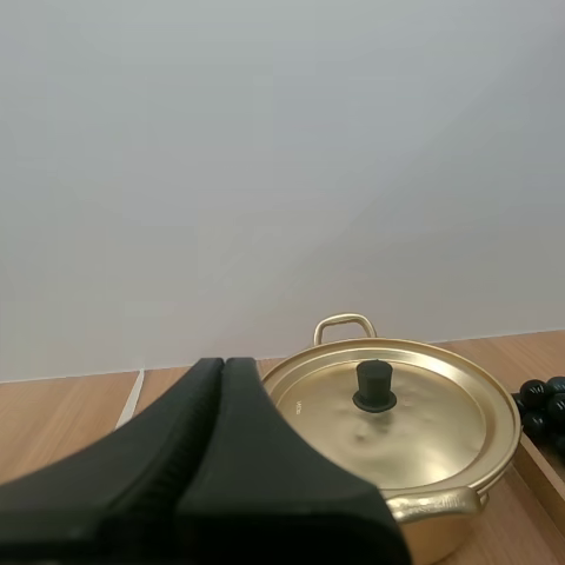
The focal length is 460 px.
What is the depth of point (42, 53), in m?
0.404
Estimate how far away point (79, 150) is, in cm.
43.5
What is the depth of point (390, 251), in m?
0.481
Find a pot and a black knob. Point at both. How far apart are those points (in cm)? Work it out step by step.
Pot: pixel (403, 412), depth: about 28.5 cm
Black knob: pixel (373, 397), depth: about 28.8 cm
Offset in the image plane: about 2.0 cm
Depth offset = 28.8 - 28.5 = 0.3 cm
Distance = sqrt(offset in the image plane^2 + depth offset^2) = sqrt(2.0^2 + 0.3^2) = 2.0 cm
